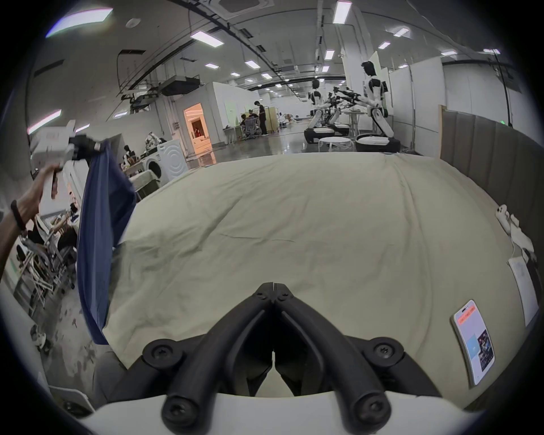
1. How far away from the viewer does the surface at (399, 214) sit? Roughly is fine.
about 1 ft
2. Looking at this photo, is the surface at (282, 143) farther from the camera than the surface at (162, 116)? (Y/N)
N
3. If I'm looking through this camera, how far away is the surface at (187, 121)? Roughly is fine.
about 20 ft
